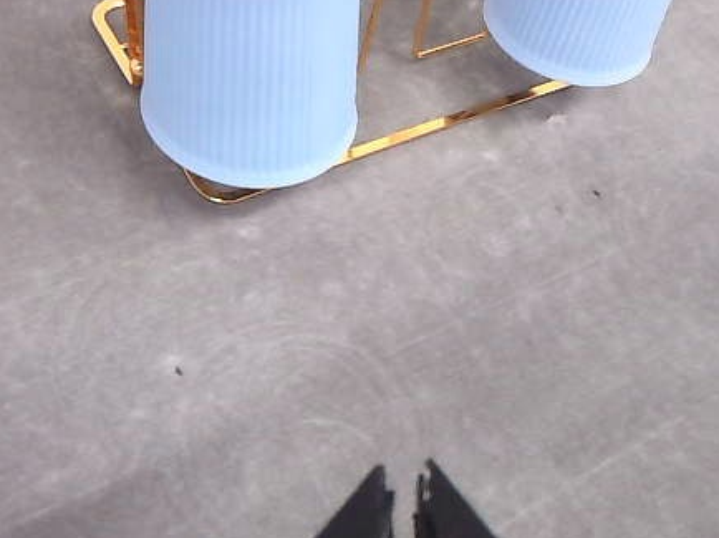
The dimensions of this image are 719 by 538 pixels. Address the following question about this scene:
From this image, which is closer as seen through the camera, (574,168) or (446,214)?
(446,214)

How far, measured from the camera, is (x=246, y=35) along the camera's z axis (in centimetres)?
24.4

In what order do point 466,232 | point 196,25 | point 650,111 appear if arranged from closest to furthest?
point 196,25 → point 466,232 → point 650,111

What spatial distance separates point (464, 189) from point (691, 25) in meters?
0.208

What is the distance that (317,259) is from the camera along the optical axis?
12.86 inches

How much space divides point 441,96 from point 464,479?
0.199 m

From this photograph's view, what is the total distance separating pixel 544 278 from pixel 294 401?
0.129 m

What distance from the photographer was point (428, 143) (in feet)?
1.219

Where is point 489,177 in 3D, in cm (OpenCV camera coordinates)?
(6.3, -4.4, 36.6)

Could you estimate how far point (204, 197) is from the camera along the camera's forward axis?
1.094 feet

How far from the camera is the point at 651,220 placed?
36.8 cm

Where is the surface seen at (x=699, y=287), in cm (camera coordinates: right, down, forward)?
(16.2, 0.9, 35.1)

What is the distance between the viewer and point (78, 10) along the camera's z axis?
0.381 meters

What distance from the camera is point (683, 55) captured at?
439 millimetres

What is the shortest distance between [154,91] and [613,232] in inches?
8.54

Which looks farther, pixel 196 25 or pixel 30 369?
pixel 30 369

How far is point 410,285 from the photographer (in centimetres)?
32.7

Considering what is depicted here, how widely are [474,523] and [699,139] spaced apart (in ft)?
1.189

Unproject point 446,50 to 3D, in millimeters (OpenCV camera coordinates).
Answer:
(47, -117, 407)

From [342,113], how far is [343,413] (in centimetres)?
11.5

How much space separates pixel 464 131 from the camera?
0.379 metres

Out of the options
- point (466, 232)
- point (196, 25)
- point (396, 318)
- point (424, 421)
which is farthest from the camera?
point (466, 232)

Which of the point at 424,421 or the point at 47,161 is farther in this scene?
the point at 47,161
